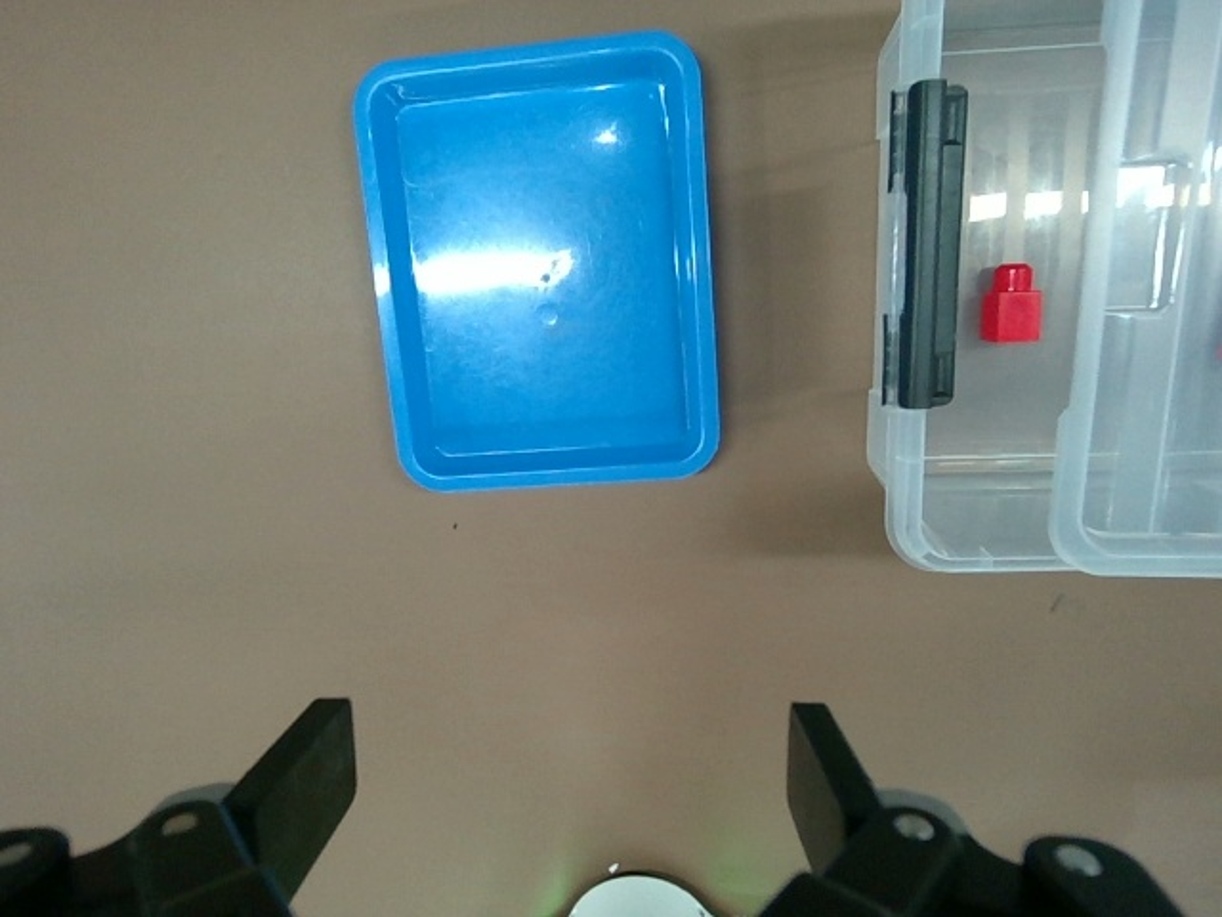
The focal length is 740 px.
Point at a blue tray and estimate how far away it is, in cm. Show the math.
Position in the image: (531, 176)
Edge pixels: (523, 48), (557, 483)
Apparent size = √((557 - 523)² + (483 - 48)²) = 436 px
Physical size ≈ 32.6 cm
Distance = focal length × physical size / apparent size = 740 × 32.6 / 436 = 55.3 cm
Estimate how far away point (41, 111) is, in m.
0.60
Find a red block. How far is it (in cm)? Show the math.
Position in the image: (1012, 314)
Edge pixels: (1011, 264), (1011, 342)
Apparent size = 342 - 264 = 78 px
Physical size ≈ 5.8 cm
Distance = focal length × physical size / apparent size = 740 × 5.8 / 78 = 55.0 cm
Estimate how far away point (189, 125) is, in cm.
59.3
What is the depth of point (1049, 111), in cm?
54.7
